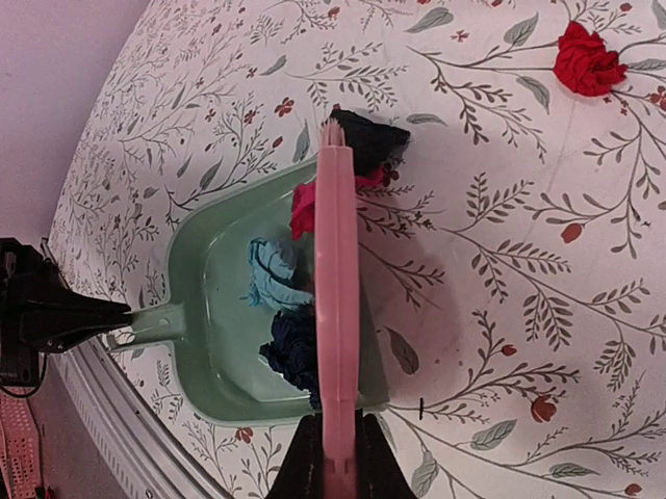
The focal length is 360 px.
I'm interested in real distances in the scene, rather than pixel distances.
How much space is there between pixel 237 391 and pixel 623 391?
21.4cm

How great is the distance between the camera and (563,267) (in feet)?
0.44

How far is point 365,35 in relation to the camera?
0.718 ft

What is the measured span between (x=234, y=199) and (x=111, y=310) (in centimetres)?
11.5

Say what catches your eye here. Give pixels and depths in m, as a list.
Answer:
- pink comb-like plastic brush [338, 312]: 0.075 m

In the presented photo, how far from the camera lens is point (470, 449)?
5.47 inches

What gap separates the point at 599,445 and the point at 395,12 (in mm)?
281

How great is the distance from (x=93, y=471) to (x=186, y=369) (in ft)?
1.07

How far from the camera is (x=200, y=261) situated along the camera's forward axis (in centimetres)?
23.9

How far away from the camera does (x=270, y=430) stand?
0.648ft

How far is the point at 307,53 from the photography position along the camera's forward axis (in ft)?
0.80

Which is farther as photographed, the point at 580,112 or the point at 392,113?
the point at 392,113

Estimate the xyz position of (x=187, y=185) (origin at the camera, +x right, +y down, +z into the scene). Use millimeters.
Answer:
(-128, -54, 289)

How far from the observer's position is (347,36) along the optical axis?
22.8cm

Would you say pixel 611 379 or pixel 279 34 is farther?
pixel 279 34

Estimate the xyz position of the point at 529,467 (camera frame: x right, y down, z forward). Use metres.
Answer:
(0.088, 0.100, 0.123)

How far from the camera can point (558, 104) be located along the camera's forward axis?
0.15 m

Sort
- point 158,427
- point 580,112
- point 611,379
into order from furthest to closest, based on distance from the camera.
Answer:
point 158,427 > point 580,112 > point 611,379
